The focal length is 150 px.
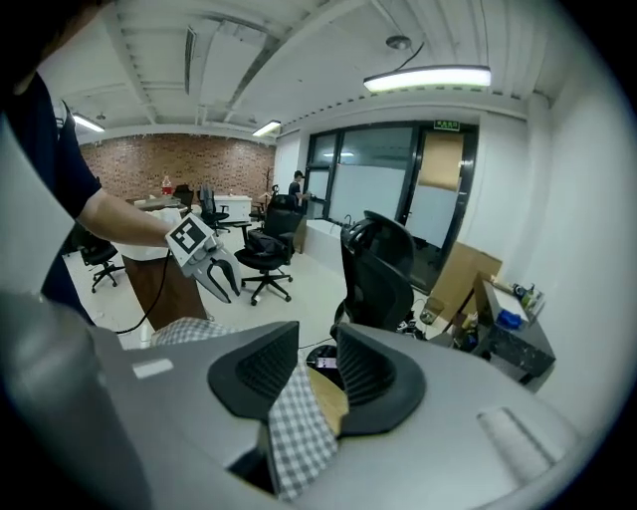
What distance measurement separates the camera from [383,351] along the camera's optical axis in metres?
0.066

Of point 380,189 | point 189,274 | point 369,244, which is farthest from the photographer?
point 380,189

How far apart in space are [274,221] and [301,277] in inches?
34.92

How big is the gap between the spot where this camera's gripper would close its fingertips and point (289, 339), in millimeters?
21

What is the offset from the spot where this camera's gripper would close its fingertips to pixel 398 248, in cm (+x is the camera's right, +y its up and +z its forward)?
(26.0, 5.6, 34.1)

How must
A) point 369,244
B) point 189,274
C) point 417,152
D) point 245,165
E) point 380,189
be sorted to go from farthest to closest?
1. point 245,165
2. point 380,189
3. point 417,152
4. point 369,244
5. point 189,274

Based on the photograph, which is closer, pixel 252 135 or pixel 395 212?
pixel 395 212

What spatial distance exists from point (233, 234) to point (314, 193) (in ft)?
7.248

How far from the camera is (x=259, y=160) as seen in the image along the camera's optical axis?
13.030 ft

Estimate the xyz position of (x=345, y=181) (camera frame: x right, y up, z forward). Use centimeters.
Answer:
(54.8, 139.6, 292.7)

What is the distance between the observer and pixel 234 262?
1.039ft

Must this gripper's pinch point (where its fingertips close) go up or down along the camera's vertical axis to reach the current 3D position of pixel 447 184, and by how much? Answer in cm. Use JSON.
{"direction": "up", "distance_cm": 97.6}

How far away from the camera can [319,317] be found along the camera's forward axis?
4.982 ft

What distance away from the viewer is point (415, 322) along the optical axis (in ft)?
2.548

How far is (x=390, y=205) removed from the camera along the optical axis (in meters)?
2.345

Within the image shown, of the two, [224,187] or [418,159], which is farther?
[224,187]

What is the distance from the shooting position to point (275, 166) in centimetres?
423.8

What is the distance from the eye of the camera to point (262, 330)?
0.294 feet

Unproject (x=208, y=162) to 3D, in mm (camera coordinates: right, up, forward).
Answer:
(-2925, 2287, 3115)

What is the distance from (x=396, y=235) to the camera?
1.462 feet

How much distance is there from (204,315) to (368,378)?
1312 mm

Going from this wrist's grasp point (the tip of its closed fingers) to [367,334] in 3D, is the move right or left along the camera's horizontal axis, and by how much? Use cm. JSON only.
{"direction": "right", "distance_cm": 3.7}

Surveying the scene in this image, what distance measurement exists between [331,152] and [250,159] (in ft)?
8.043

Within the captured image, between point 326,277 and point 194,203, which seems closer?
point 326,277

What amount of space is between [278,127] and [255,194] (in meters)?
2.109

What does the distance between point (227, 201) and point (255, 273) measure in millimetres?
2598

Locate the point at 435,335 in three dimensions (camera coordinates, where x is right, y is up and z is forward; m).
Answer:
(1.337, -0.988, 1.337)
